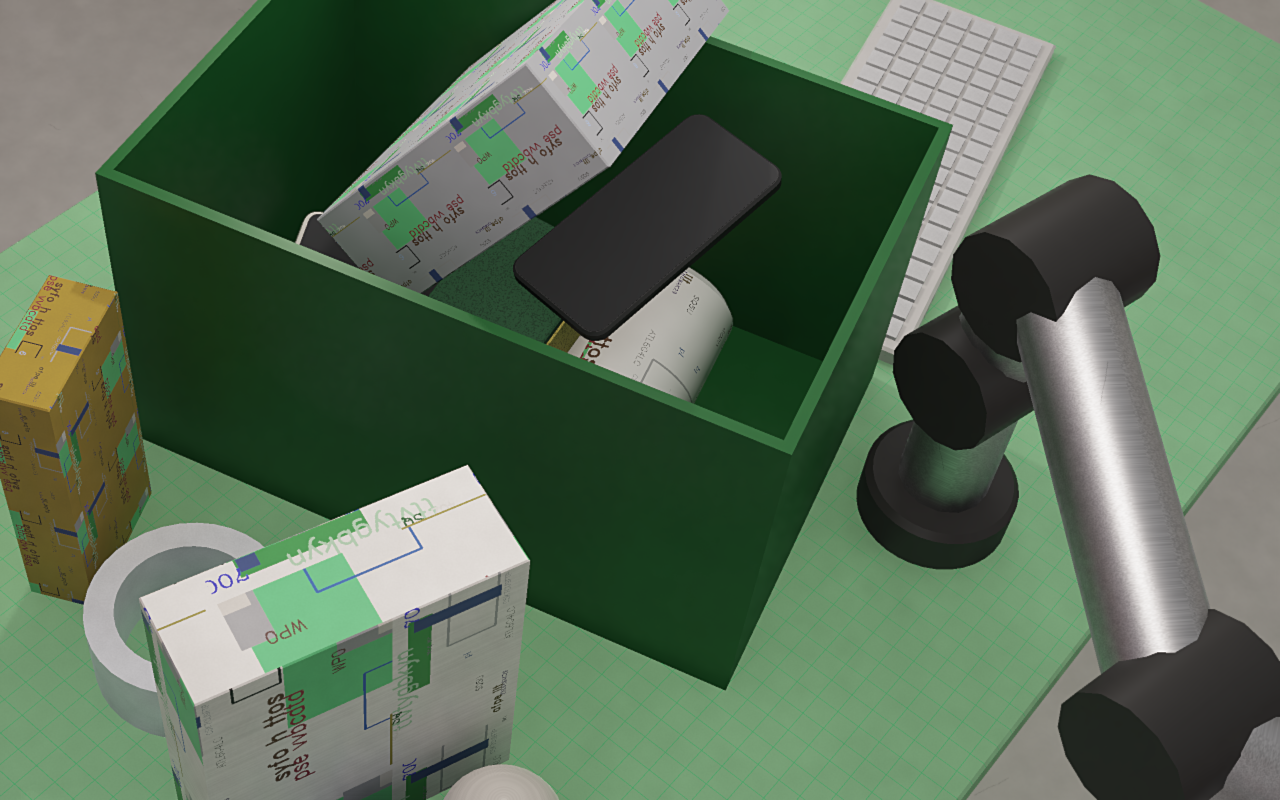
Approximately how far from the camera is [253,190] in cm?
110.2

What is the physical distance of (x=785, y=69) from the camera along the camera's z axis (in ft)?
3.40

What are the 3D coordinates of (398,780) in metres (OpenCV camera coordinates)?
(-0.123, 0.194, 0.938)

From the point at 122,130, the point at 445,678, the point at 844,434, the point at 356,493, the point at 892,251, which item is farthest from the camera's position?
the point at 122,130

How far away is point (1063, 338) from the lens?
2.940 ft

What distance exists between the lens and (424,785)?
95.9 centimetres

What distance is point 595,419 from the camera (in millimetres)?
907

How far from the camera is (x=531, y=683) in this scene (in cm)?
102.5

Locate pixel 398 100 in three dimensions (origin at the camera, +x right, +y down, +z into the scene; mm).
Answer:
(-155, -192, 1182)

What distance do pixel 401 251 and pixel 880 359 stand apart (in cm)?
38.1

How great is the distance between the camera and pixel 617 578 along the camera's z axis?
99.9cm

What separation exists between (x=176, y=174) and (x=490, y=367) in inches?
8.89

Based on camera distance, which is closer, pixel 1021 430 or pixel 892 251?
pixel 892 251

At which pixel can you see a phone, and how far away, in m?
[646,226], 1.007 m

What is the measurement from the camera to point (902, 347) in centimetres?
101.3

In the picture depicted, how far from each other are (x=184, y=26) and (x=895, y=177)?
171.1 centimetres

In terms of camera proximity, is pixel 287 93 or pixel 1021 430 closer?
pixel 287 93

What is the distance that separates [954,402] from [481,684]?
0.30 meters
